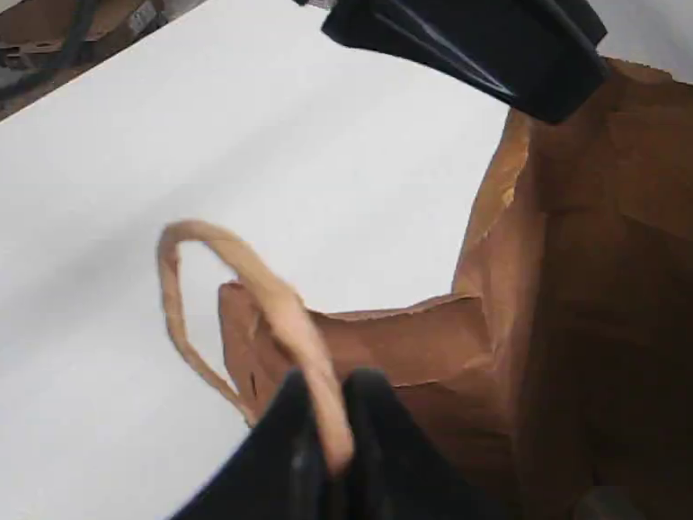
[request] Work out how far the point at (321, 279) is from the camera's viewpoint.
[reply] Depth: 63.3 centimetres.
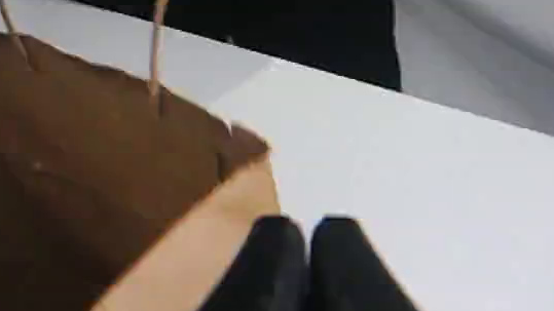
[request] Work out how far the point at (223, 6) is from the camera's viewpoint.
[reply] Depth: 97.8 centimetres.
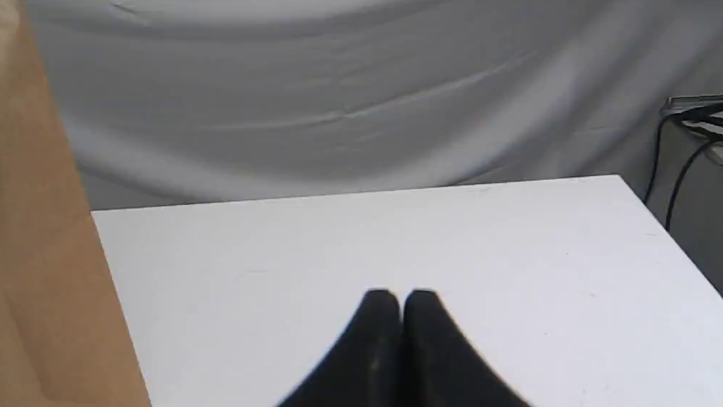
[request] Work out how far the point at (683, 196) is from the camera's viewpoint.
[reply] Depth: 118.5 centimetres.
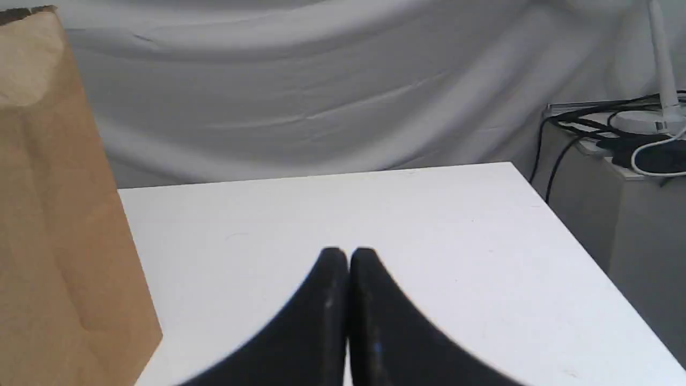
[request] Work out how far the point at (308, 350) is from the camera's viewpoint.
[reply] Depth: 7.0 centimetres.
